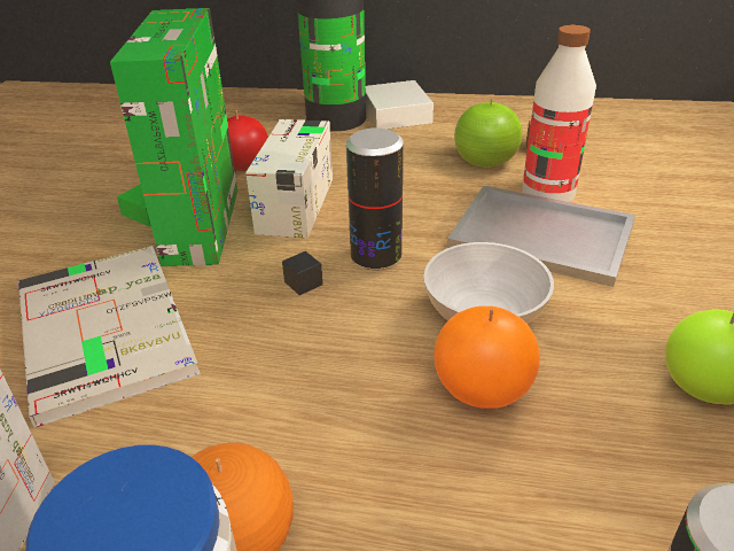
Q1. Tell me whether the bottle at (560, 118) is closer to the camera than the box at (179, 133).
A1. No

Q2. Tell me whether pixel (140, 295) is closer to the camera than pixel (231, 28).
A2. Yes

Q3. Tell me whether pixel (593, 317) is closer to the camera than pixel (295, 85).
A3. Yes

